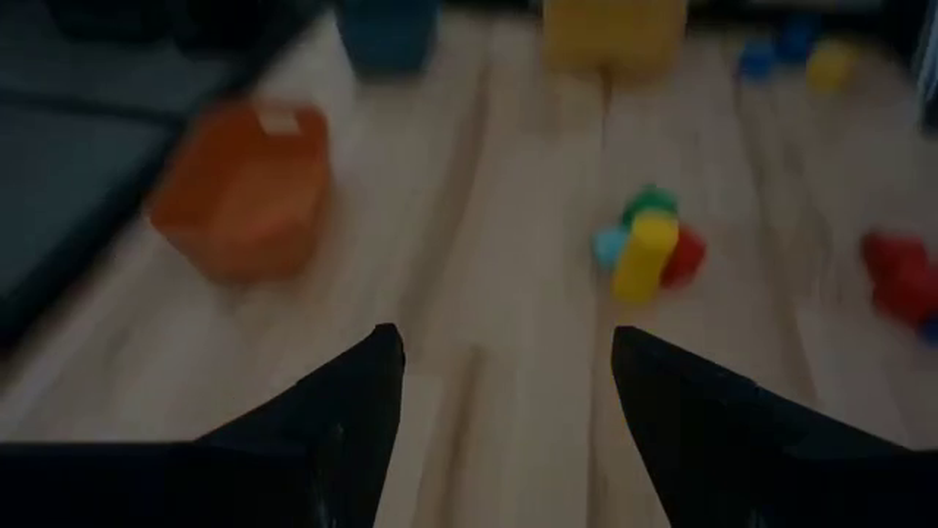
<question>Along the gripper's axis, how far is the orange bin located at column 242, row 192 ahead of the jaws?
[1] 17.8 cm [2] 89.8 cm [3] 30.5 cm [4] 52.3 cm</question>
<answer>3</answer>
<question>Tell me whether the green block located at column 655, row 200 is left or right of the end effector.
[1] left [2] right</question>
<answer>2</answer>
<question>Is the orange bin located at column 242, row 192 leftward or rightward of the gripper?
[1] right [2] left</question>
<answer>2</answer>
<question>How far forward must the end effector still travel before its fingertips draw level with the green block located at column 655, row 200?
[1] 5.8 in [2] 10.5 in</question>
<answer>2</answer>
